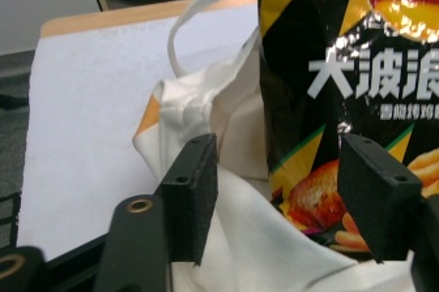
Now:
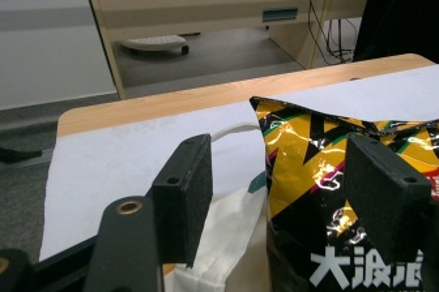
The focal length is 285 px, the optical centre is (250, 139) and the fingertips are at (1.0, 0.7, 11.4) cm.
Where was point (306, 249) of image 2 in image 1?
[304, 60]
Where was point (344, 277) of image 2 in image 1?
[347, 84]
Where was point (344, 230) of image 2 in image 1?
[347, 29]
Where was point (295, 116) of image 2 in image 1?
out of view
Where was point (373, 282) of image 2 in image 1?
[379, 92]
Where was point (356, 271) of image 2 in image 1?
[360, 78]
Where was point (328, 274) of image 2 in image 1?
[329, 81]
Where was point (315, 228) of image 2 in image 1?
[313, 31]
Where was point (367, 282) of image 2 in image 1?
[373, 91]
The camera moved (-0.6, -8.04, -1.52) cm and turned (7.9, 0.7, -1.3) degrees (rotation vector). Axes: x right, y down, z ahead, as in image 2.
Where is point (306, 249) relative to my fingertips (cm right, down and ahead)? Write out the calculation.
Match in image 1: (304, 60)
Lens distortion: small
Without the rotation = (304, 60) rotated by (-7.9, -0.7, 1.3) degrees = (300, 102)
Shift in y = 102 - 249 = -147 px
Pixels from centre = 102 - 139 = -37 px
Depth = (focal length × move down - pixels from centre × move ahead) / shift = (285 × (-8.04) - (-37) × (-1.52)) / (-147) = (-2291.4 - 56.24) / (-147) = -2347.64 / (-147) = 16.0 cm
Right of the camera = (x - centre x) × depth / focal length = (306 - 250) × 16.0 / 285 = 3.1 cm
Down from the camera = (y - centre y) × depth / focal length = (249 - 139) × 16.0 / 285 = 6.2 cm
Offset = (right, down, depth) - fingertips = (3.1, 6.2, 16.0) - (1.0, 0.7, 11.4) = (2.1, 5.5, 4.6) cm
Would the fingertips close on that exact spot? no
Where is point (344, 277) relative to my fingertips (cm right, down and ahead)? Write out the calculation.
Match in image 1: (347, 84)
Lens distortion: small
Without the rotation = (347, 84) rotated by (-7.9, -0.7, 1.3) degrees = (342, 126)
Shift in y = 126 - 277 = -151 px
Pixels from centre = 126 - 139 = -13 px
Depth = (focal length × move down - pixels from centre × move ahead) / shift = (285 × (-8.04) - (-13) × (-1.52)) / (-151) = (-2291.4 - 19.76) / (-151) = -2311.16 / (-151) = 15.3 cm
Right of the camera = (x - centre x) × depth / focal length = (344 - 250) × 15.3 / 285 = 5.0 cm
Down from the camera = (y - centre y) × depth / focal length = (277 - 139) × 15.3 / 285 = 7.4 cm
Offset = (right, down, depth) - fingertips = (5.0, 7.4, 15.3) - (1.0, 0.7, 11.4) = (4.0, 6.7, 3.9) cm
Would the fingertips close on that exact spot? no
